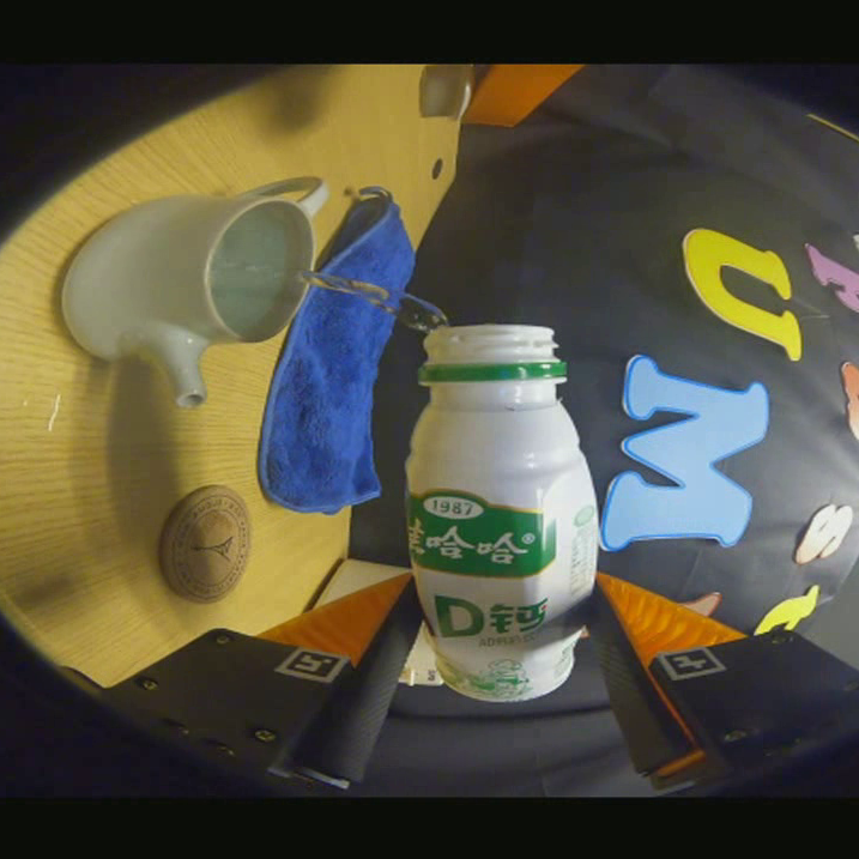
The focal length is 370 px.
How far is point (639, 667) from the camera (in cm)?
7.2
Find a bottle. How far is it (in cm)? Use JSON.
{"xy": [500, 481], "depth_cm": 9.1}
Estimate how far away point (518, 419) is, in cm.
9.4
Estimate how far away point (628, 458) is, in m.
0.511
